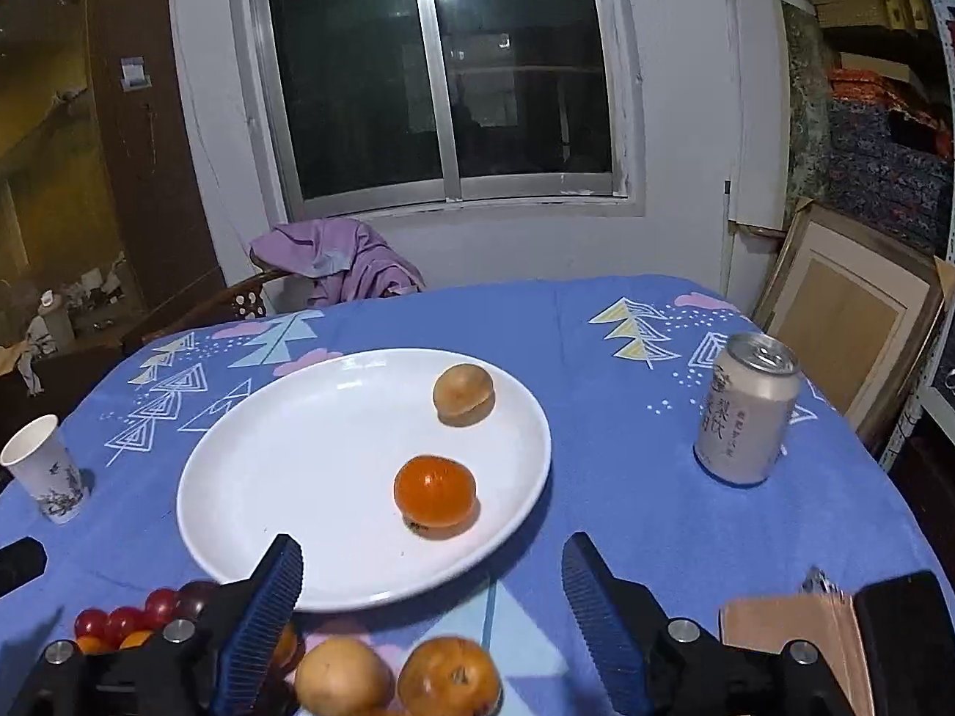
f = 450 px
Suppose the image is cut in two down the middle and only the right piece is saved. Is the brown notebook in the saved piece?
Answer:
yes
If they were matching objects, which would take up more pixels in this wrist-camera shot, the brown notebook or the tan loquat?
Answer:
the brown notebook
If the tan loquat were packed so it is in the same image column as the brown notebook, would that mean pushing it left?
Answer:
no
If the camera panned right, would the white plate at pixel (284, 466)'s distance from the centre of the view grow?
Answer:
yes
